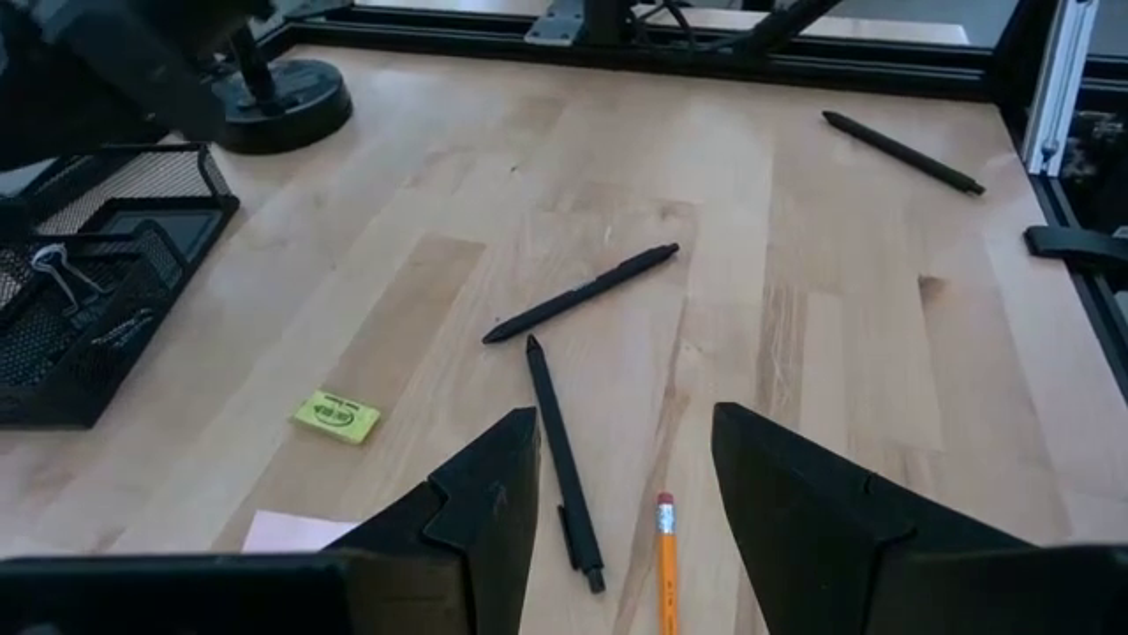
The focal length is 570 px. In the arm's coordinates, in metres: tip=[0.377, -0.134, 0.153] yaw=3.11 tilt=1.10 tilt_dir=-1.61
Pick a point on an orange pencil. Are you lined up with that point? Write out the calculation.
Orange pencil: at (667, 538)
Going straight down, the gripper lands: below the image
Offset right in the image ≈ 0.034 m
Offset up in the image ≈ 0.041 m
Image right, in the arm's axes = (cos(yaw), sin(yaw)) = (cos(3.11), sin(3.11)) = (-1.000, 0.032)
Image up, in the arm's axes = (-sin(yaw), cos(yaw)) = (-0.032, -1.000)
Move = offset right × image right + offset up × image up = 0.034 × (-1.000, 0.032) + 0.041 × (-0.032, -1.000) = (-0.035, -0.040) m
Target = tip + move = (0.377, -0.134) + (-0.035, -0.040) = (0.342, -0.174) m
Length of the move = √((-0.035)² + (-0.040)²) = 0.053 m
Lined up (within 0.02 m)? 0.053 ≥ 0.02, so no
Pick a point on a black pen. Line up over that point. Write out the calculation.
Black pen: at (653, 256)
Going straight down, the gripper lands: below the image
Offset right in the image ≈ 0.045 m
Offset up in the image ≈ 0.225 m
Image right, in the arm's axes = (cos(yaw), sin(yaw)) = (cos(3.11), sin(3.11)) = (-1.000, 0.032)
Image up, in the arm's axes = (-sin(yaw), cos(yaw)) = (-0.032, -1.000)
Move = offset right × image right + offset up × image up = 0.045 × (-1.000, 0.032) + 0.225 × (-0.032, -1.000) = (-0.052, -0.224) m
Target = tip + move = (0.377, -0.134) + (-0.052, -0.224) = (0.325, -0.358) m
Length of the move = √((-0.052)² + (-0.224)²) = 0.230 m
Lined up before the move (within 0.02 m)? 0.230 ≥ 0.02, so no
